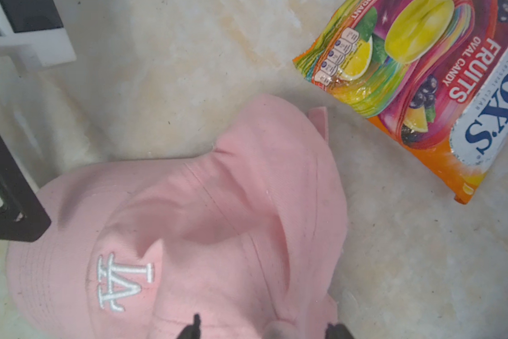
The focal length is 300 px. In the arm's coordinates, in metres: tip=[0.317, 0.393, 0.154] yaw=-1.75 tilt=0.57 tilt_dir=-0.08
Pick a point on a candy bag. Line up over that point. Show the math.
Candy bag: at (440, 65)
Spot straight below the gripper: (278, 248)
Gap right in the image ≈ 0.109 m
Gap up in the image ≈ 0.120 m
Image right, in the arm's axes = (cos(yaw), sin(yaw)) = (cos(-1.75), sin(-1.75)) = (-0.178, -0.984)
Image up, in the arm's axes = (-sin(yaw), cos(yaw)) = (0.984, -0.178)
Move = gap right × image right + gap up × image up = 0.109 × (-0.178, -0.984) + 0.120 × (0.984, -0.178) = (0.099, -0.129) m
Target = tip + move = (0.317, 0.393) + (0.099, -0.129) = (0.416, 0.264) m
Distance to move = √(0.099² + (-0.129)²) = 0.163 m
Lined up already (within 0.02 m)? 0.163 ≥ 0.02, so no
